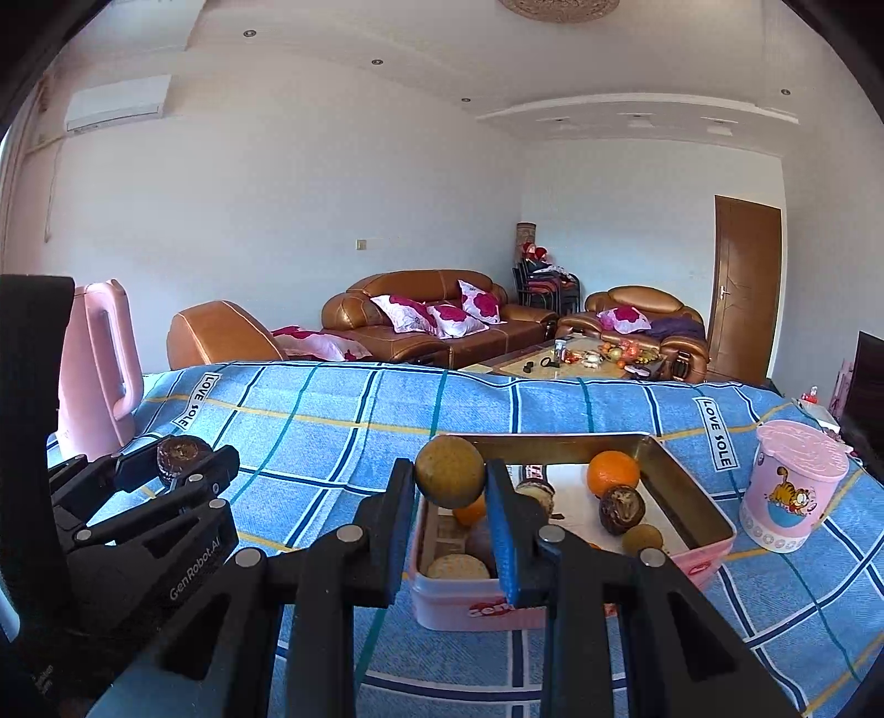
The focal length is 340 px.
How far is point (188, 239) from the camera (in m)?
1.566
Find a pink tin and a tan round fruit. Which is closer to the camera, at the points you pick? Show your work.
Pink tin: at (702, 558), depth ~ 13.2 cm
Tan round fruit: at (449, 471), depth ~ 11.1 cm
Comparison: 11.1 < 13.2
Closer: tan round fruit
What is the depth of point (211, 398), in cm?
35.3
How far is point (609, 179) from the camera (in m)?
3.312
